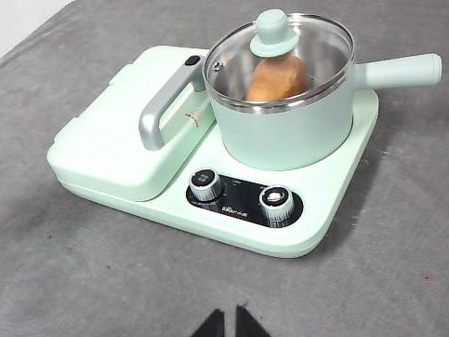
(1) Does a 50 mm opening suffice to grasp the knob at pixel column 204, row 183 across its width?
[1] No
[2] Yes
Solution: 2
